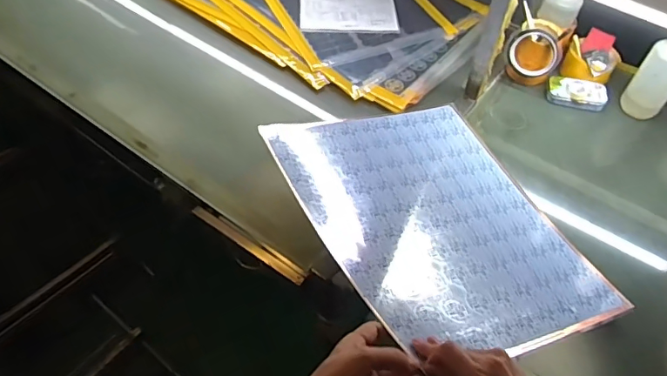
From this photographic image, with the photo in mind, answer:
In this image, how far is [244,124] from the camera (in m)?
0.879

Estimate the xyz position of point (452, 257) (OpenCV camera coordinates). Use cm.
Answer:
(16.4, 9.5, 66.1)

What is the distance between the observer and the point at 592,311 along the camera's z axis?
0.655 m

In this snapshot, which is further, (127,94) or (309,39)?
(309,39)

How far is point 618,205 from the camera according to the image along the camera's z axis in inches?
32.32

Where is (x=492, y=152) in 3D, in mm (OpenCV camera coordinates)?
(299, -66, 898)

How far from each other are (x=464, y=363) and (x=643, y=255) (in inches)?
34.38

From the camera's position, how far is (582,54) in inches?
38.64

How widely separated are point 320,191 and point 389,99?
32.3 centimetres

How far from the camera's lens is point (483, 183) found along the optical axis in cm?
82.2

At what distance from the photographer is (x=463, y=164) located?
0.847 meters

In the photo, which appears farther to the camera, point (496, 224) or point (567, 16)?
point (567, 16)

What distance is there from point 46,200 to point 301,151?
0.980 meters

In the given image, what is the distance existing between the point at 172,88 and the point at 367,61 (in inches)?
15.42

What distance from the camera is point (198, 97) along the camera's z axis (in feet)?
2.988

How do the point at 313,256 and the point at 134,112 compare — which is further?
the point at 134,112

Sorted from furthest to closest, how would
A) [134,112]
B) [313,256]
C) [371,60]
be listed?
1. [371,60]
2. [134,112]
3. [313,256]

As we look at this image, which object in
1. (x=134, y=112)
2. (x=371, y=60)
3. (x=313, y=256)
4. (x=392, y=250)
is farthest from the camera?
(x=371, y=60)

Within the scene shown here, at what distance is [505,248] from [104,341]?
42.05 inches

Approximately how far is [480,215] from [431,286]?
20.6 centimetres

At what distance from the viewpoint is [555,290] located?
2.198 feet

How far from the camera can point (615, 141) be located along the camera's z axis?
969 millimetres

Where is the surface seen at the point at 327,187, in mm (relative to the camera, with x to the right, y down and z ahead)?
(-8, -1, 723)
